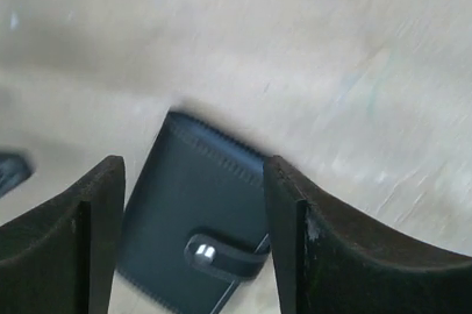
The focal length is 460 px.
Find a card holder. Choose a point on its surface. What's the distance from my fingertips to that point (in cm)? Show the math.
Where the fingertips would meet: pixel (193, 165), depth ≈ 15.0 cm
Card holder: pixel (195, 243), depth ≈ 23.6 cm
Ahead = object depth − fingertip depth = 23.6 − 15.0 = 8.6 cm
Right of the fingertips ≈ 0.0 cm
Down from the fingertips ≈ 5.0 cm
Straight-line distance = √(ahead² + right² + down²) = √(8.6² + 0.0² + 5.0²) = 9.9 cm
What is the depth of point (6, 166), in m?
0.189
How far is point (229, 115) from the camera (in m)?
0.236
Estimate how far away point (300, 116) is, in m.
0.223
